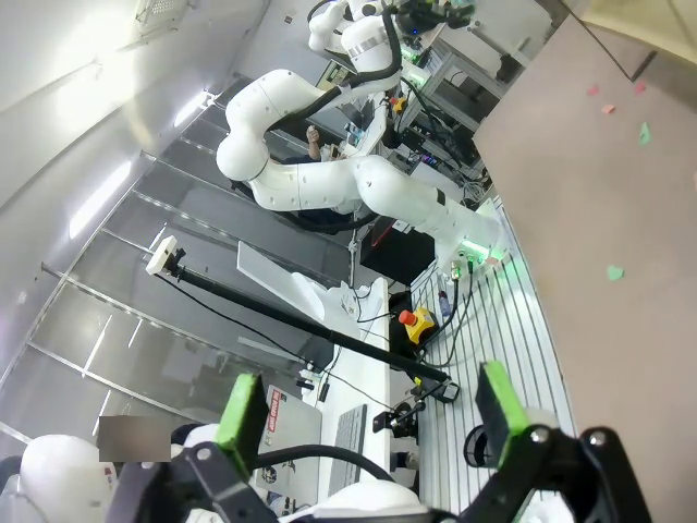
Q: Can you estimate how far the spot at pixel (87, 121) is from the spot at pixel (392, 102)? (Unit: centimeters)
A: 199.2 cm
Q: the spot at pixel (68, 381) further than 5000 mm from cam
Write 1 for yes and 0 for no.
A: 0
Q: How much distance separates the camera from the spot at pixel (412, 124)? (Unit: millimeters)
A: 2217 mm
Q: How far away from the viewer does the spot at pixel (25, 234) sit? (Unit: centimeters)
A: 185.7 cm
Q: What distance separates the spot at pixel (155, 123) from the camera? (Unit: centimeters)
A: 332.5 cm
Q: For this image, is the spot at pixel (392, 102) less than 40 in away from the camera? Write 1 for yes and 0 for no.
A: 0
